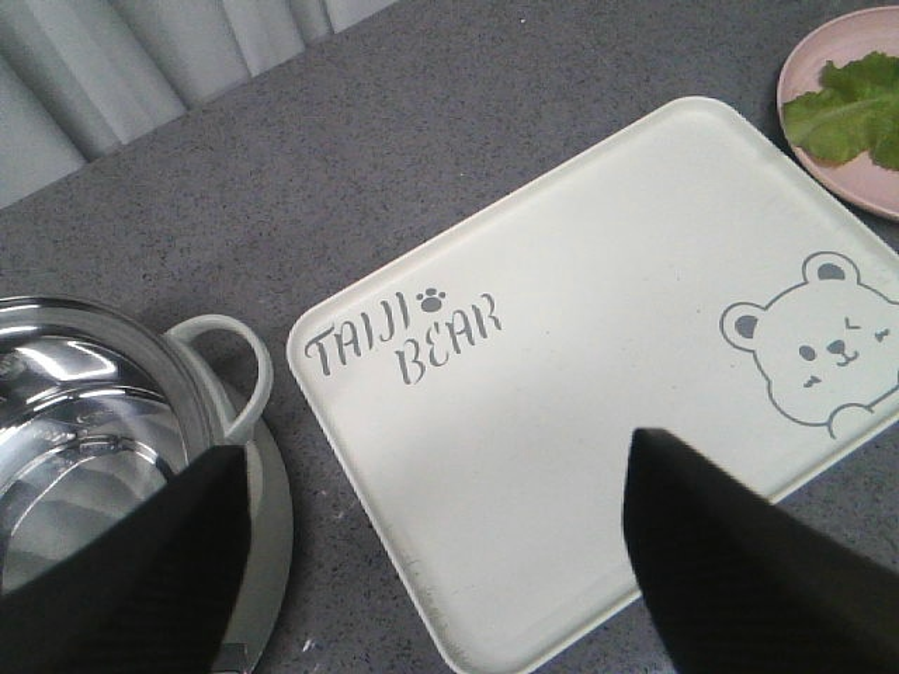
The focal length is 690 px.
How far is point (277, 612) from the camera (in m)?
0.396
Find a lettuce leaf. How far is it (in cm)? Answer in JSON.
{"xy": [840, 120], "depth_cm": 50.1}
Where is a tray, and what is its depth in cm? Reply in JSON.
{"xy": [672, 281], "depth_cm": 47.9}
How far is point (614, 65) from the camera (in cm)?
58.0
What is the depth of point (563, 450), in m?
0.437
